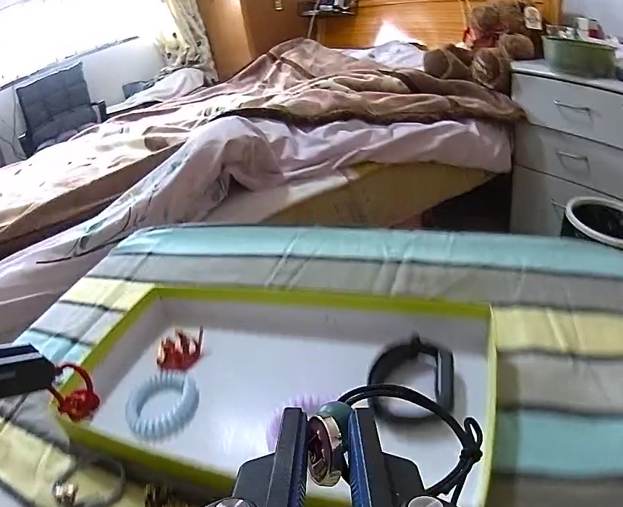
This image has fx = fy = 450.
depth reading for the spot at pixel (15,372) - 173 mm
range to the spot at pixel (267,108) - 987 mm
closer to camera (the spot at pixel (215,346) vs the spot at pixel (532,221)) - the spot at pixel (215,346)
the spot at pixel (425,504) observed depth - 75 mm
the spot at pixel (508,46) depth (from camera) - 1124 mm
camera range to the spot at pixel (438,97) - 1132 mm
